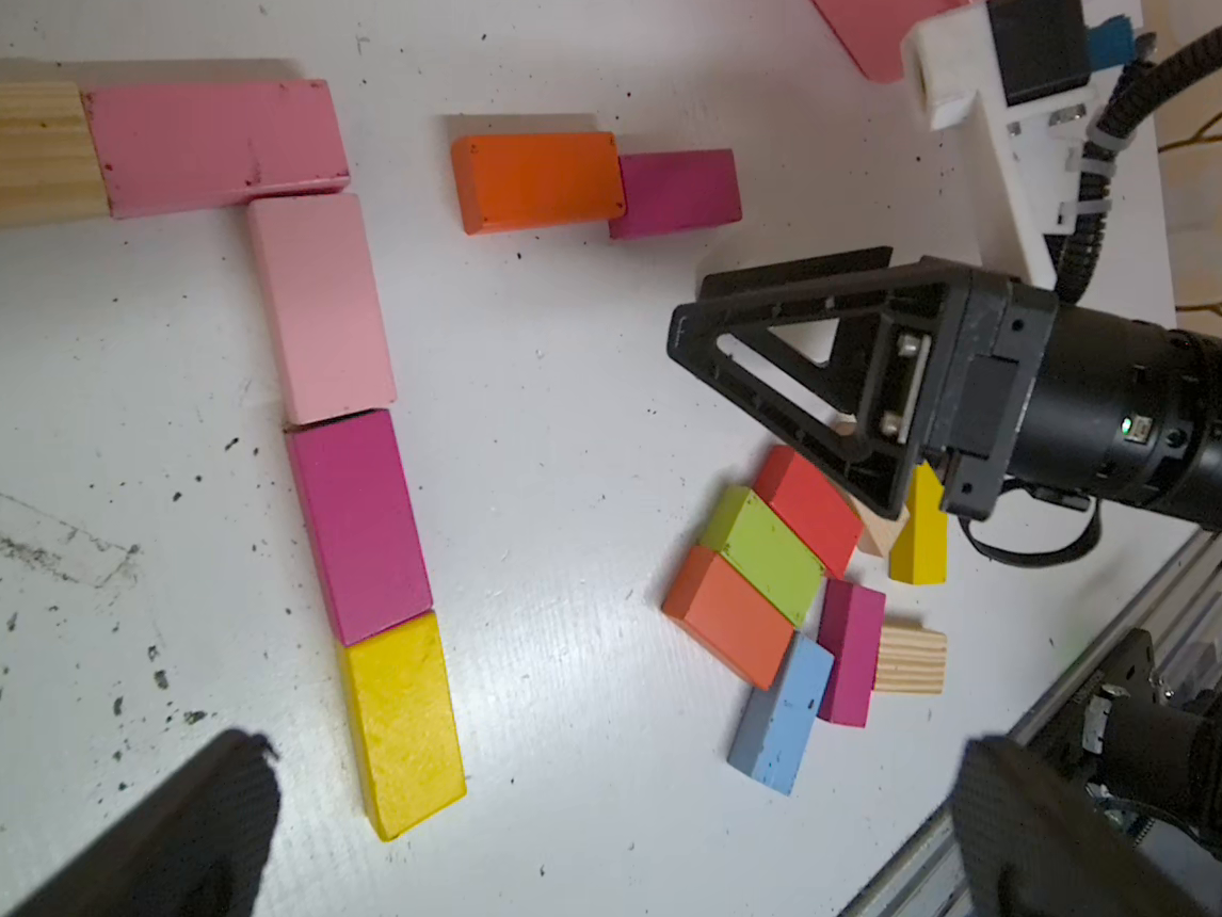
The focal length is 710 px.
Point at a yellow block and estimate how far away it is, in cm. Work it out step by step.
Position in the image: (399, 697)
Opposite edges: (387, 631), (420, 821)
Size in pixels = √((420 - 387)² + (821 - 631)²) = 193 px
Physical size ≈ 5.7 cm
Distance from the camera = focal length · physical size / size in pixels = 710 · 5.7 / 193 = 21.0 cm
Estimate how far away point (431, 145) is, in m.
0.242
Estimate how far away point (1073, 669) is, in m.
0.488
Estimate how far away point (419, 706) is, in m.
0.222
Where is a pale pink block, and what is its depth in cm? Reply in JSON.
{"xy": [314, 257], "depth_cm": 20.6}
